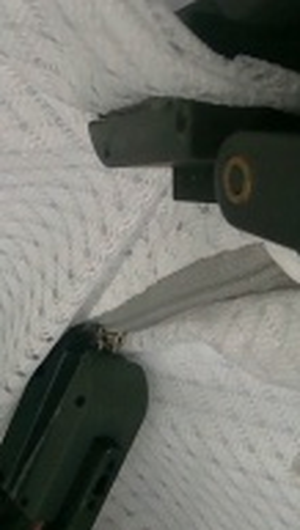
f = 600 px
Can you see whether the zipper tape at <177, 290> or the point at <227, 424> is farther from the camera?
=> point at <227, 424>
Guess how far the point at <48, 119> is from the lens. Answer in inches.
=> 4.7
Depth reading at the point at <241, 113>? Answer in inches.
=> 3.1
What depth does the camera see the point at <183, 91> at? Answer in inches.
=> 3.2
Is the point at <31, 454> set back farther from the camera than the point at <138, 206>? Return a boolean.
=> True
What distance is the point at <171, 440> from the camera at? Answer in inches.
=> 7.2
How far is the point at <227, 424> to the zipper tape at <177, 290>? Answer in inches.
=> 1.9
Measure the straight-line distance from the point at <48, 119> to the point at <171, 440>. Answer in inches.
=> 4.1
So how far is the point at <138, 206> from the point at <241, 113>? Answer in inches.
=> 1.9
